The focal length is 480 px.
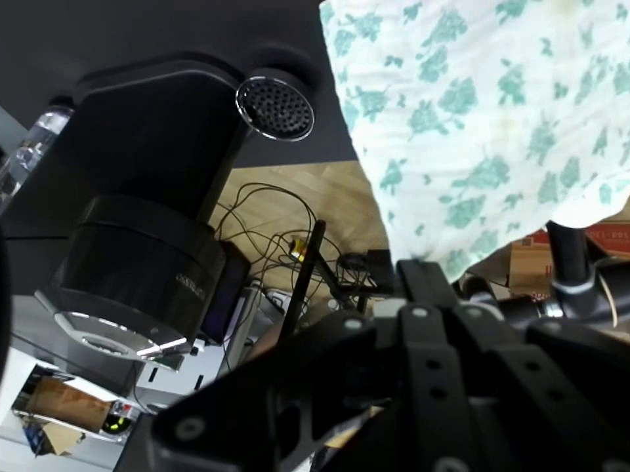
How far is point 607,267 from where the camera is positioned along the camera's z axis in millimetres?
301

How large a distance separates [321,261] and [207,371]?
0.964 metres

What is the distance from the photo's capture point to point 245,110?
1.805 ft

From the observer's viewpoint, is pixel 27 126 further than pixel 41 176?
Yes

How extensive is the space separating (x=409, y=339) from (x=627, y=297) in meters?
0.253

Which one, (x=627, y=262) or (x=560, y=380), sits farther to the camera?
(x=627, y=262)

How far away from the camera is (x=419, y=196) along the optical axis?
163 millimetres

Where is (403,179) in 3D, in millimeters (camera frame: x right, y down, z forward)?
(30, -19, 163)

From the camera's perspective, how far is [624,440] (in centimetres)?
7.4

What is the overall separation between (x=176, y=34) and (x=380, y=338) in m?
0.498

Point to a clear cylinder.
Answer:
(29, 151)

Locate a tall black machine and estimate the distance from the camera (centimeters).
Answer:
(134,216), 41.9 centimeters

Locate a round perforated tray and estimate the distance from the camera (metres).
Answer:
(277, 109), 0.538 metres

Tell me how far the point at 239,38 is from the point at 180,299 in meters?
0.280

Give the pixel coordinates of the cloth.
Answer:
[495,118]

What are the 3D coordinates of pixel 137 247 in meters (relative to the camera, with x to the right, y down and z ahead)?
(-0.149, 0.010, 0.411)

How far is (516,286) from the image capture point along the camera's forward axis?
170.4cm

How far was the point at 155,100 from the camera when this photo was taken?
0.557 metres

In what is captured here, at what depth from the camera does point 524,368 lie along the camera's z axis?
0.096 meters

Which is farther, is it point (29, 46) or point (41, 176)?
point (29, 46)

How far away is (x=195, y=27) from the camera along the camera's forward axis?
1.680ft
